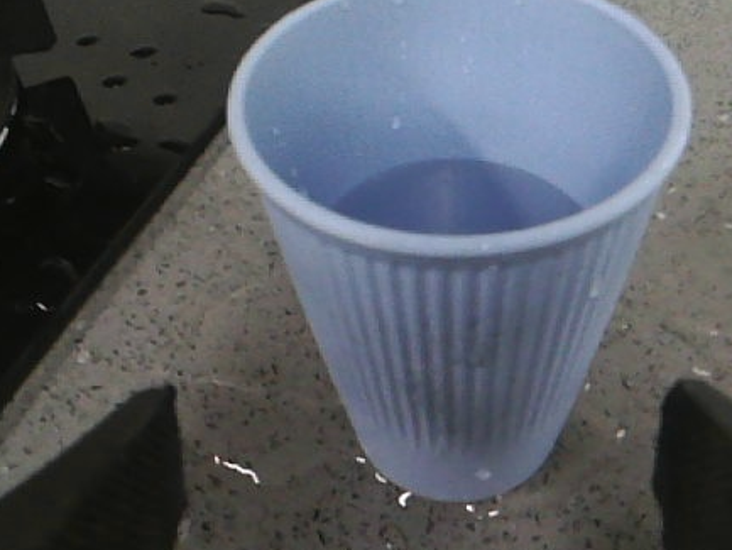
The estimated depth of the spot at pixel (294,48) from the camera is 16.8 cm.
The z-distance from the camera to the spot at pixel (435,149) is 19.8 cm.
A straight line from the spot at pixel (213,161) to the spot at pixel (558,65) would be 15.9 cm long.
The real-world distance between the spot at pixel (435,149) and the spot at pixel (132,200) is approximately 12.7 cm.
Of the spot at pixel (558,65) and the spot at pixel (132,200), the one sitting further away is the spot at pixel (132,200).
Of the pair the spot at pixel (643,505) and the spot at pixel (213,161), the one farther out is the spot at pixel (213,161).
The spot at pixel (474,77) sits 18.7 cm from the camera.
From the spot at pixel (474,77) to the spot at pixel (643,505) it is 11.3 cm.
